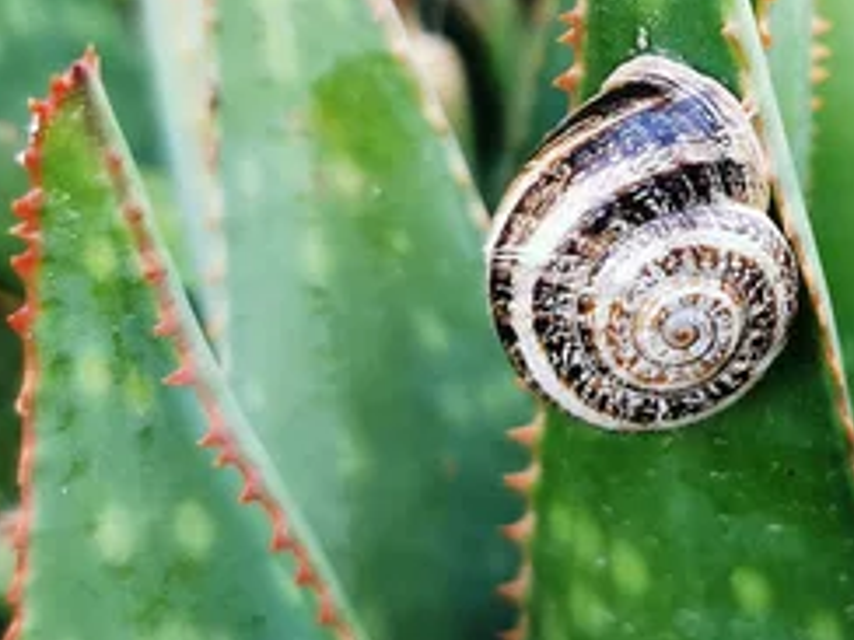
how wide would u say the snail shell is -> roughly 2.4 cm
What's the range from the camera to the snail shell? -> roughly 23.8 cm
